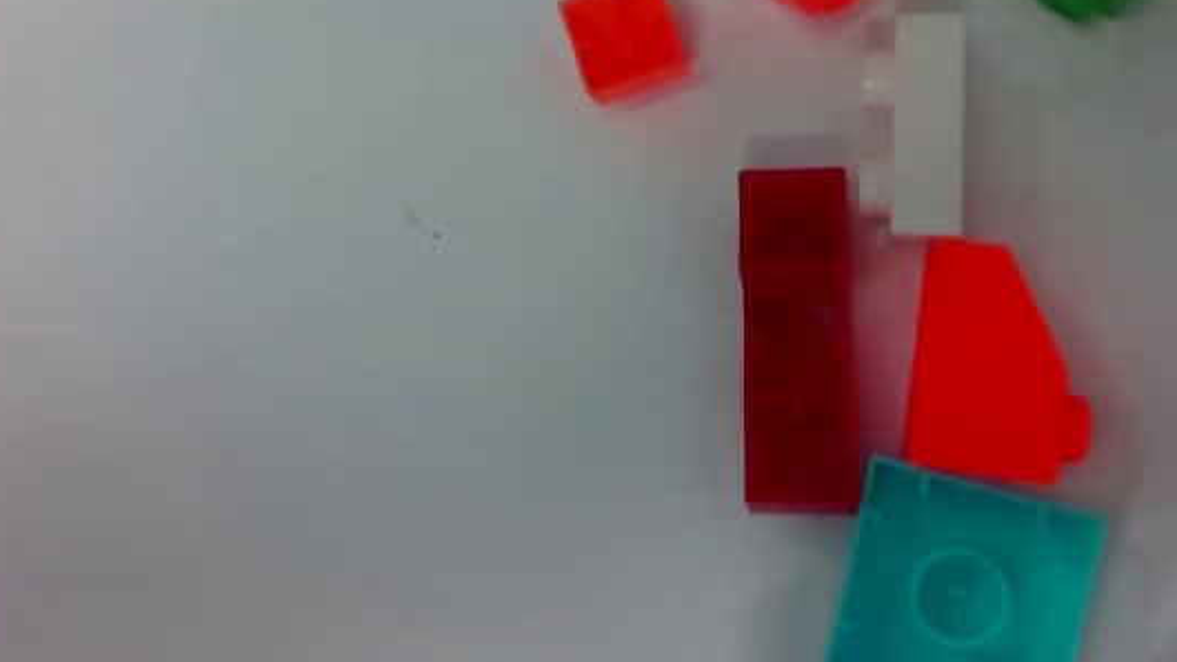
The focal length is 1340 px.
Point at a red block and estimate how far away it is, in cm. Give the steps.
Location: (998, 414)
Endpoints: (993, 479), (1016, 262)
Size in pixels = sqrt((1016 - 993)^2 + (479 - 262)^2) = 218 px
True size: about 3.0 cm
Depth = focal length * true size / size in pixels = 1340 * 3.0 / 218 = 18.4 cm
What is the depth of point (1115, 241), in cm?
19.6
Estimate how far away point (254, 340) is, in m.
0.214
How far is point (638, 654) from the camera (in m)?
0.199
